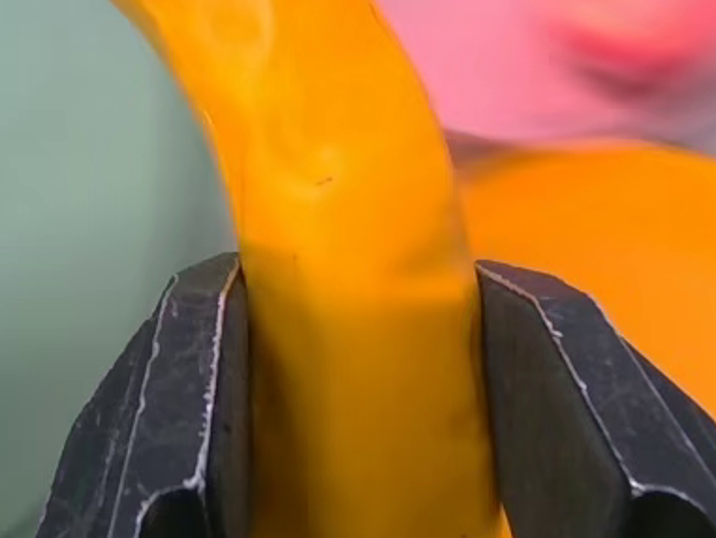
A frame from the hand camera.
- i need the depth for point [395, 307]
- Somewhere near 0.081 m.
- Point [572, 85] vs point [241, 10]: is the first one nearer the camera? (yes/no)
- No.
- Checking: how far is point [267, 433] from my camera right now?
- 0.085 m, roughly.
